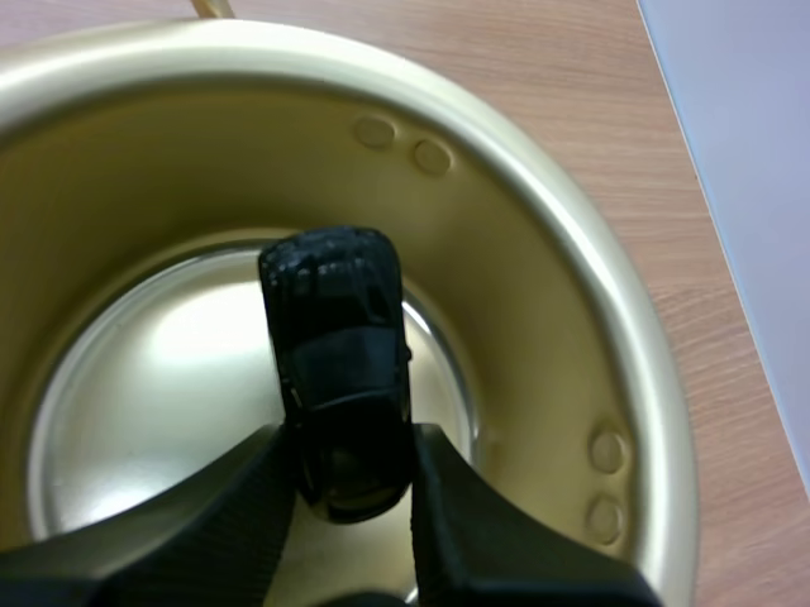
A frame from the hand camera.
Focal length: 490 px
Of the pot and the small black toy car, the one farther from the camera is the pot.
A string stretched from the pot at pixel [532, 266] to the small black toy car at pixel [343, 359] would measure 2.1 in.
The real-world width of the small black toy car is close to 1.0 in.
